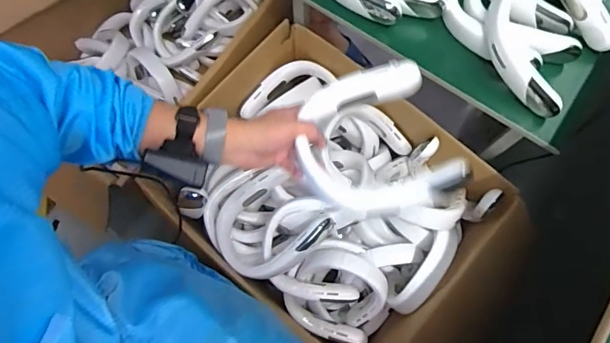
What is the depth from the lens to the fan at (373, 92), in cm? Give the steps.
Edges: (295, 147), (422, 81)
Physical size parallel to the image plane: about 18.7 cm
Apparent size = sqrt((422 - 295)^2 + (147 - 81)^2) = 143 px
Focal length: about 440 px
Distance = focal length * physical size / apparent size = 440 * 18.7 / 143 = 57.5 cm
